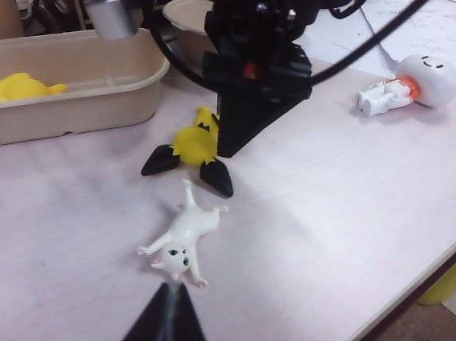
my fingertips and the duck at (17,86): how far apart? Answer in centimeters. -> 25.5
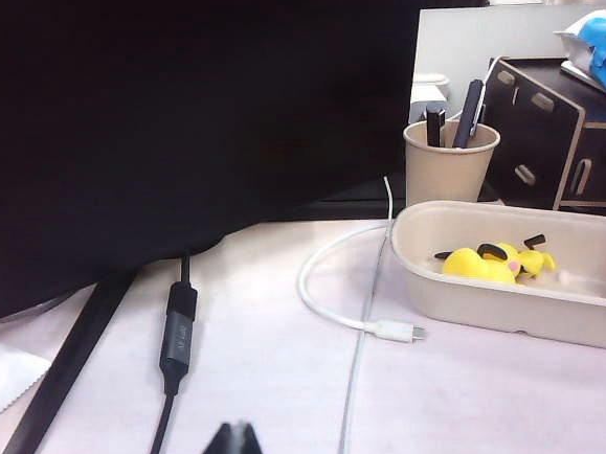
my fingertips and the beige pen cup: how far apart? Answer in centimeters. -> 32.9
